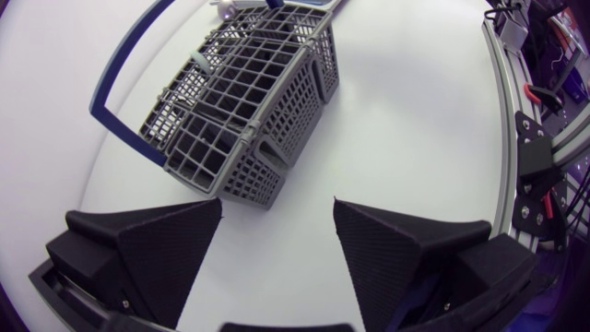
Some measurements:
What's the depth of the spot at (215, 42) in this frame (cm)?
22.0 centimeters
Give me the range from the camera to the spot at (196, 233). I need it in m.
0.078 meters
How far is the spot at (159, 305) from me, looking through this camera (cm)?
4.7 centimeters
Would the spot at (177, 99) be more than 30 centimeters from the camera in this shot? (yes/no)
No
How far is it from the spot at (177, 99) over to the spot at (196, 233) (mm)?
172 millimeters
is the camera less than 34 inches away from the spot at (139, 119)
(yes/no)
Yes
